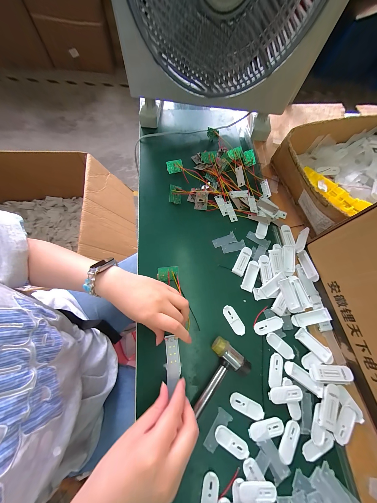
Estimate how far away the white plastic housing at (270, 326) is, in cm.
28.2
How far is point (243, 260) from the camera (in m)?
0.317
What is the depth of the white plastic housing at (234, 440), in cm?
22.9
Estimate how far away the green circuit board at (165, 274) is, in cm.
29.3
